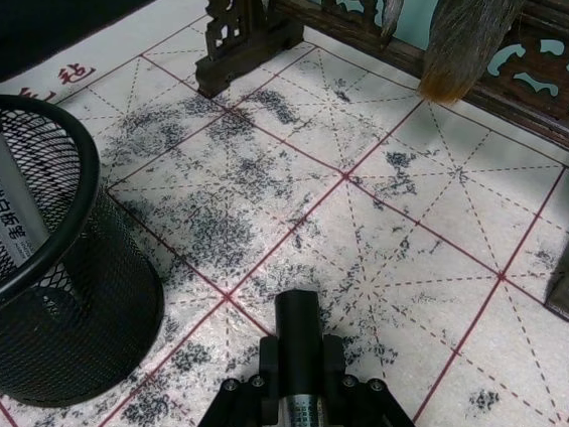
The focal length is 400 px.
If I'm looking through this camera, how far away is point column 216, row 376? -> 6.8 inches
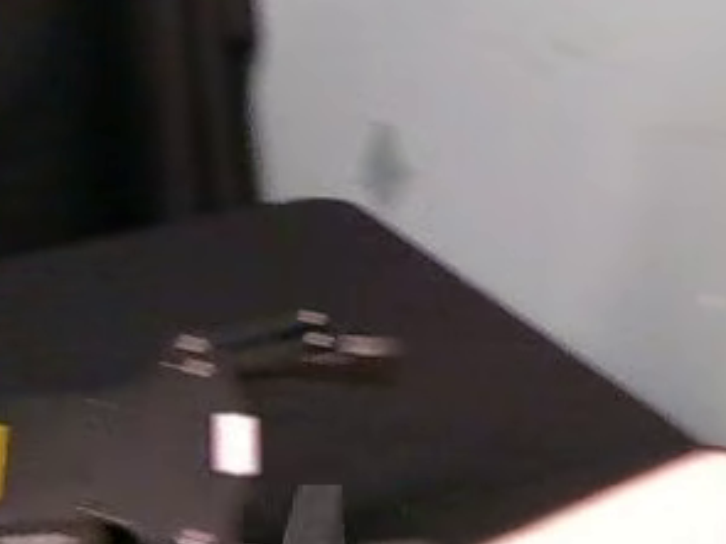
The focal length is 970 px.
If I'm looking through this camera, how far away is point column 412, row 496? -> 18.6 inches
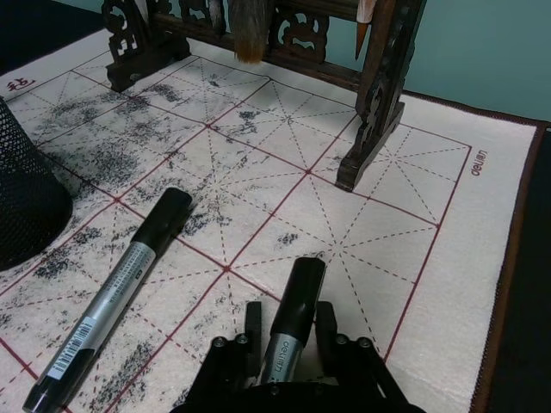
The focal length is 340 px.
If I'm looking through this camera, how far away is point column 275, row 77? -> 13.7 inches
